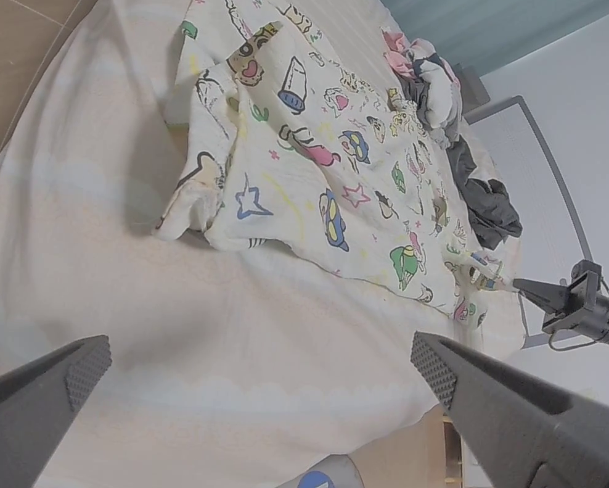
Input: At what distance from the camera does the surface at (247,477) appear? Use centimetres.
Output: approximately 16.0 cm
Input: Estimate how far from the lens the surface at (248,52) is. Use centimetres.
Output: approximately 17.0 cm
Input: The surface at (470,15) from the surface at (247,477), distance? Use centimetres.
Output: approximately 221.2 cm
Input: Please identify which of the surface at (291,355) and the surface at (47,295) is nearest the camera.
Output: the surface at (47,295)
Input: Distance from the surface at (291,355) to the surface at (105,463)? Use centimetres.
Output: approximately 10.6 cm
